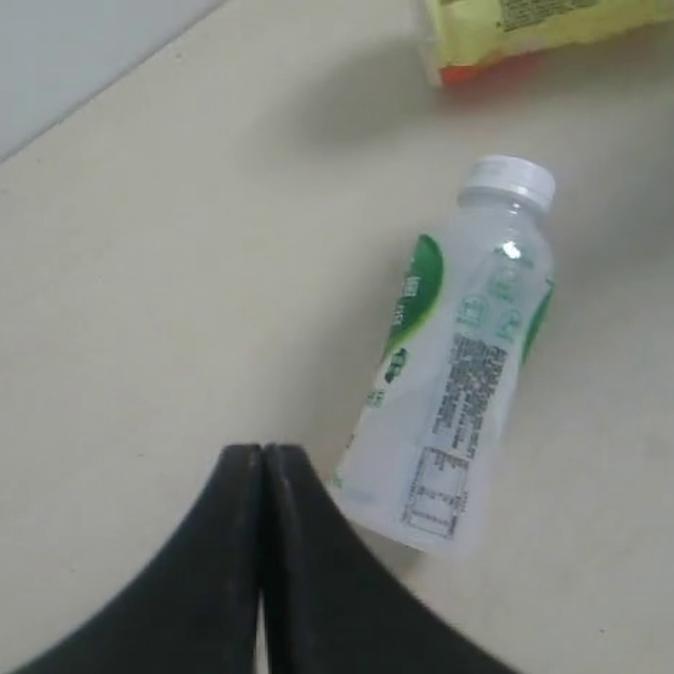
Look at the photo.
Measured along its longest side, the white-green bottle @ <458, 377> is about 17.4cm.
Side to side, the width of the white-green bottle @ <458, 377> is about 5.5cm.
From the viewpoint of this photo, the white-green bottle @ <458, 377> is 28.7cm away.
